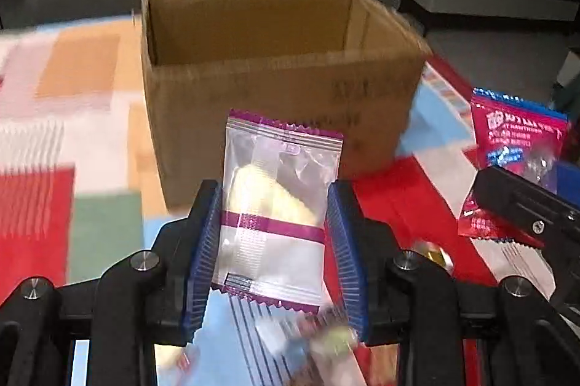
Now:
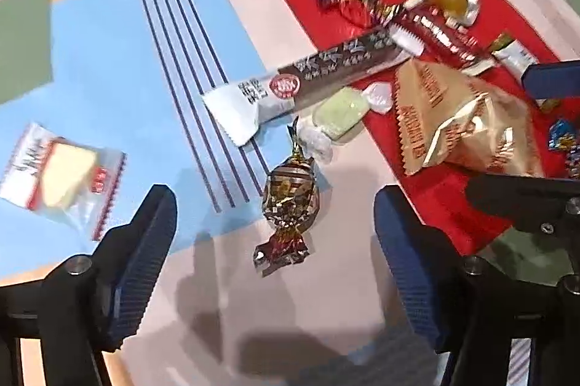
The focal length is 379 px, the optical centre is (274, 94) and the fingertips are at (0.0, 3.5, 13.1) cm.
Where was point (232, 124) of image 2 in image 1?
[271, 344]
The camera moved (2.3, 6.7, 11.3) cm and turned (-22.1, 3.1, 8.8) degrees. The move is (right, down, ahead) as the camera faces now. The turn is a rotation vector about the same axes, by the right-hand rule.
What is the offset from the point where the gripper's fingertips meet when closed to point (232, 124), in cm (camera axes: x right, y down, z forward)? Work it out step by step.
In image 1: (271, 344)
Lens distortion: too large to triangulate
Depth: about 17.0 cm
Right of the camera = (x - centre x) * depth / focal length = (232 - 274) * 17.0 / 379 = -1.9 cm
Down from the camera = (y - centre y) * depth / focal length = (124 - 94) * 17.0 / 379 = 1.3 cm
From the fingertips = (right, down, depth) - fingertips = (-1.9, 1.3, 17.0) - (0.0, 3.5, 13.1) = (-1.9, -2.2, 3.9) cm
Between the fingers? no
